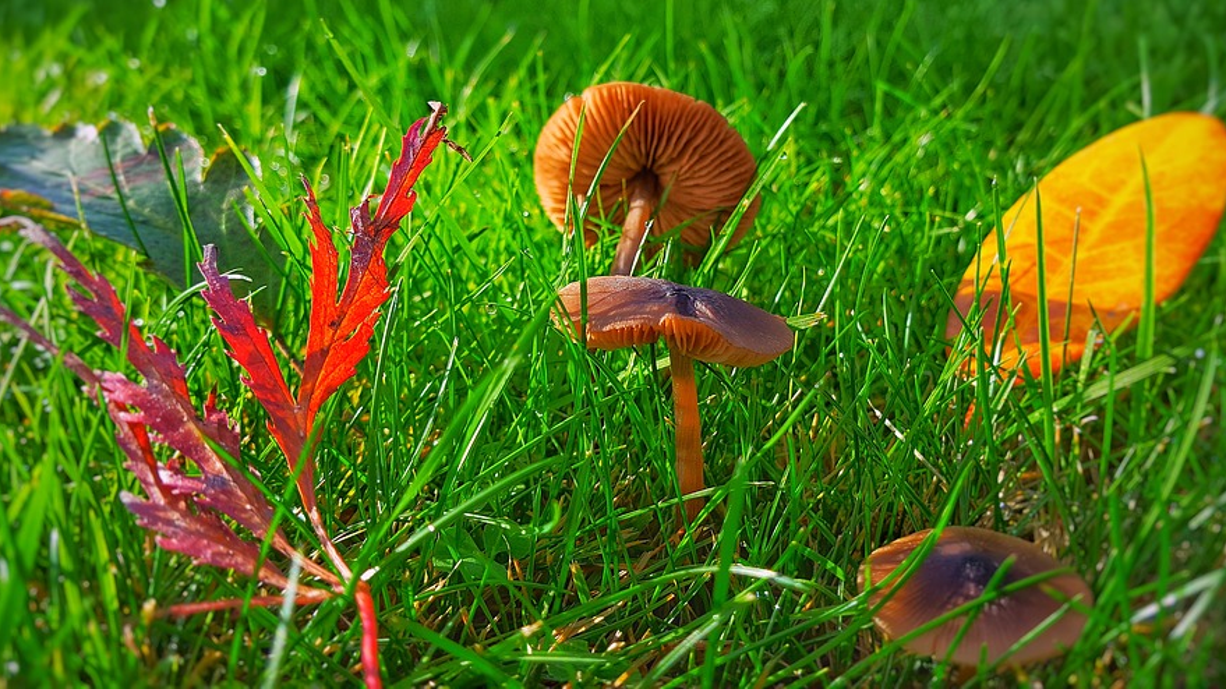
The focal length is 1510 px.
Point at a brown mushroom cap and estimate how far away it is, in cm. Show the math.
Pixel: (965, 585)
Edges: (861, 580), (1083, 612)
Size in pixels = √((1083 - 861)² + (612 - 580)²) = 224 px
True size ≈ 2.7 cm
Distance = focal length · true size / size in pixels = 1510 · 2.7 / 224 = 18.2 cm
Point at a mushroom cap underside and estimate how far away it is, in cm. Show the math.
Pixel: (646, 154)
Edges: (539, 141), (753, 177)
Size in pixels = √((753 - 539)² + (177 - 141)²) = 217 px
True size ≈ 3.6 cm
Distance = focal length · true size / size in pixels = 1510 · 3.6 / 217 = 25.1 cm
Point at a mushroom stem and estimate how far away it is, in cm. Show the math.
Pixel: (688, 431)
Edges: (678, 349), (693, 518)
Size in pixels = √((693 - 678)² + (518 - 349)²) = 170 px
True size ≈ 2.3 cm
Distance = focal length · true size / size in pixels = 1510 · 2.3 / 170 = 20.4 cm
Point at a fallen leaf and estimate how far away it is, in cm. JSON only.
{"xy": [120, 188], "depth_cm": 22.9}
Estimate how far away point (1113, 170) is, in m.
0.252
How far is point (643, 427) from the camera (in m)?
0.219
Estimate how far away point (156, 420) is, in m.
0.182
